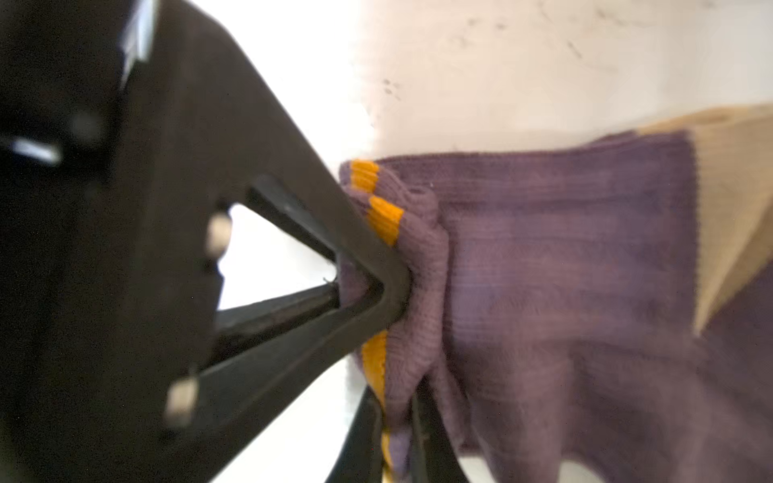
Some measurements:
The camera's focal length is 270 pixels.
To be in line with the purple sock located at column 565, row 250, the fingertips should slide five centimetres to the right.
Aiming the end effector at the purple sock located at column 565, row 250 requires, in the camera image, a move up.
